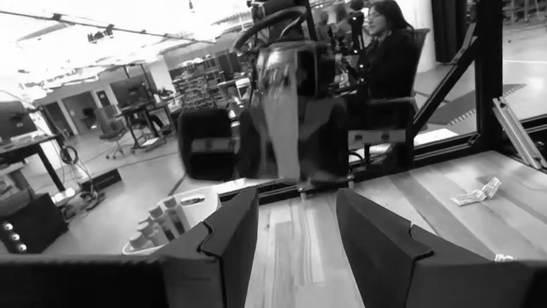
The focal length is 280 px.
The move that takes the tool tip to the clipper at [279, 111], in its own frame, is 8 mm left, 31 mm up and 33 mm forward.
